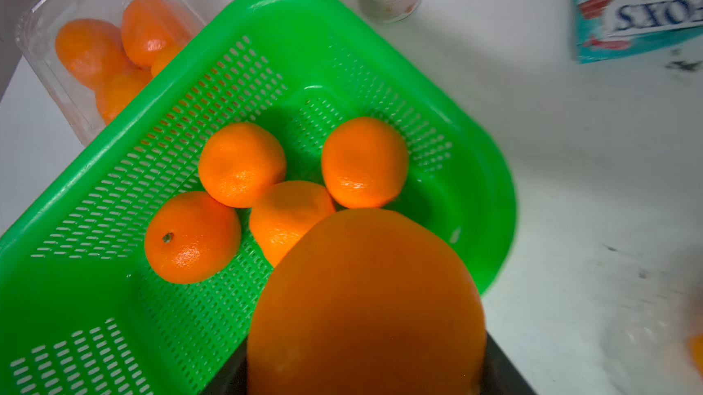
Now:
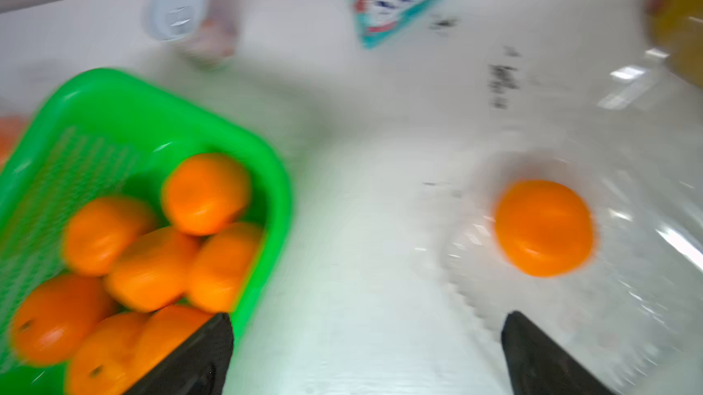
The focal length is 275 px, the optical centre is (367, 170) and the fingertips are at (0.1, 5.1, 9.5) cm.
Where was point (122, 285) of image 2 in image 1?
[264, 234]
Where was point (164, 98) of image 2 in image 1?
[373, 41]
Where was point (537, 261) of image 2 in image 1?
out of view
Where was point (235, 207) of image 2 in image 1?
[393, 193]
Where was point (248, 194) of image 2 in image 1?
[403, 182]
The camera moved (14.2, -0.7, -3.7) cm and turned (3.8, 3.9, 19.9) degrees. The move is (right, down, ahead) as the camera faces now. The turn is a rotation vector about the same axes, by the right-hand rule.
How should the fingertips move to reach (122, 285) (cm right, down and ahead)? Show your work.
Match in image 1: (264, 234)
Lens distortion: small
Without the rotation = (264, 234) rotated by (-3.8, -3.9, -19.9) degrees = (273, 291)
Parallax in x = 273 - 122 = 151 px
Pixels from centre = 273 - 367 = -94 px
Depth = (focal length * move right - pixels from centre * move ahead) / parallax = (275 * 14.2 - (-94) * (-3.7)) / 151 = (3905 - 347.8) / 151 = 3557.2 / 151 = 23.6 cm
Right of the camera ~ -21.2 cm
Down from the camera ~ 9.3 cm
Offset = (right, down, depth) - fingertips = (-21.2, 9.3, 23.6) - (0.1, 5.1, 9.5) = (-21.3, 4.2, 14.1) cm
Would closing now pinch that exact spot? no
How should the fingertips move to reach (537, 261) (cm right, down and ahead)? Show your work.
Match in image 1: out of view, so can't triangulate
Depth ~ 21.4 cm
Right of the camera ~ 13.2 cm
Down from the camera ~ 6.7 cm
Offset = (right, down, depth) - fingertips = (13.2, 6.7, 21.4) - (0.1, 5.1, 9.5) = (13.1, 1.6, 11.9) cm
Would closing now pinch that exact spot? no
